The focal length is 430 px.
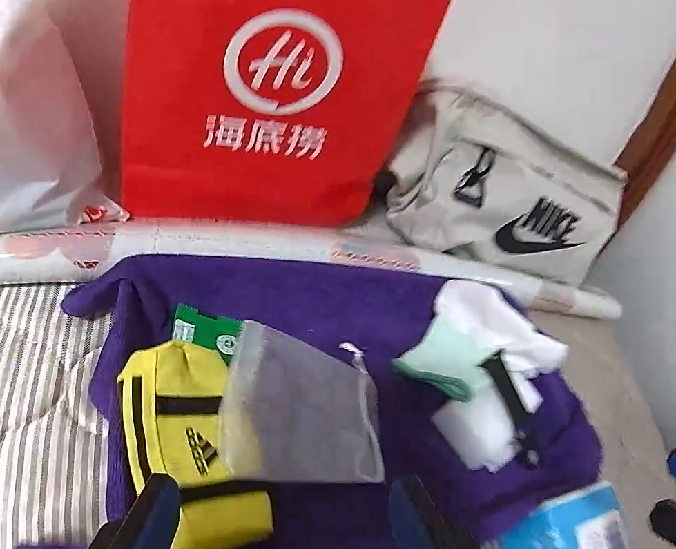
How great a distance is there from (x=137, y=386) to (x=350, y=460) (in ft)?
0.43

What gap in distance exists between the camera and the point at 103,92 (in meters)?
0.28

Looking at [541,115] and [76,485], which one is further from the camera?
[541,115]

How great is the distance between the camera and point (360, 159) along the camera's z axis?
14.51 inches

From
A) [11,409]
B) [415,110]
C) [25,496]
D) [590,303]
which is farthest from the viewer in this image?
[590,303]

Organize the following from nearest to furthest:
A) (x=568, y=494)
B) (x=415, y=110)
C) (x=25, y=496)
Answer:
1. (x=25, y=496)
2. (x=568, y=494)
3. (x=415, y=110)

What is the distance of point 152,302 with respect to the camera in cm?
25.8

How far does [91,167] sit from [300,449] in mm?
272

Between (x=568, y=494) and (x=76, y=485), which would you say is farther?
(x=568, y=494)

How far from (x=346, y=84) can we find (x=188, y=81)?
118 millimetres

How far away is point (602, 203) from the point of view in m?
0.47

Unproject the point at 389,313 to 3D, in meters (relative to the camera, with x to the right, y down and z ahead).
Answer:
(0.042, 0.031, 0.341)

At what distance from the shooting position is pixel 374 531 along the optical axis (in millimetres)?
208

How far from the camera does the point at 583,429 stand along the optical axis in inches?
11.25

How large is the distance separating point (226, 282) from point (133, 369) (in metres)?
0.11

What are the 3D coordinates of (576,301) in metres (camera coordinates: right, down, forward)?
(0.303, 0.017, 0.478)

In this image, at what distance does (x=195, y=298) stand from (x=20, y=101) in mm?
187

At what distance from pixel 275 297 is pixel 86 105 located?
22.1cm

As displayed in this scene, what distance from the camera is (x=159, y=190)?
335 millimetres

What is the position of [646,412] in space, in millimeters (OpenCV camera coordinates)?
(427, 152, 443)

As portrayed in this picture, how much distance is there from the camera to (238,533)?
16.7 centimetres

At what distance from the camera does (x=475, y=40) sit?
1.394 feet

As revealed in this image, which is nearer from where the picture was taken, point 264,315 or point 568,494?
point 568,494
